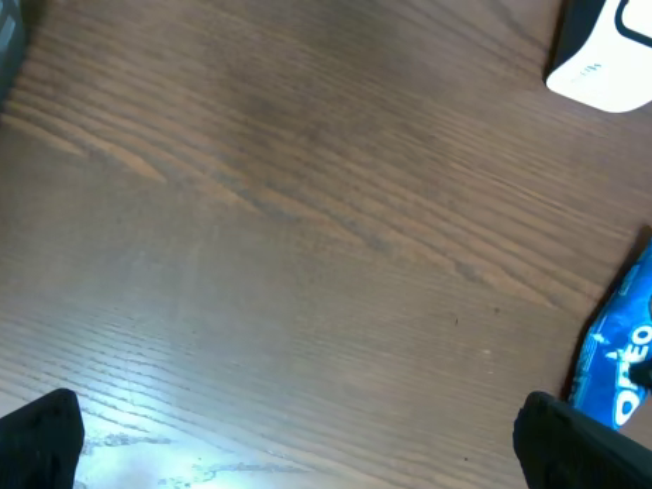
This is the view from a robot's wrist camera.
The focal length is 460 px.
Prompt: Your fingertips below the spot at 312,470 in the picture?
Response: no

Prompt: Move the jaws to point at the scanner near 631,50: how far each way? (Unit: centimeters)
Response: right: 25.3, up: 6.1

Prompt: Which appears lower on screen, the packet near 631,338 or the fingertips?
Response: the fingertips

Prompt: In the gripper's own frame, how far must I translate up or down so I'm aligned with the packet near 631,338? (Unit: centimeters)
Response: down: 15.6

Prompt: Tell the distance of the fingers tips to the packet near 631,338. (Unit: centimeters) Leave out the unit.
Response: 39.8

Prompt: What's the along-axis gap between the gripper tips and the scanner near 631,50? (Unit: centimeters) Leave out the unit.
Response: 30.6

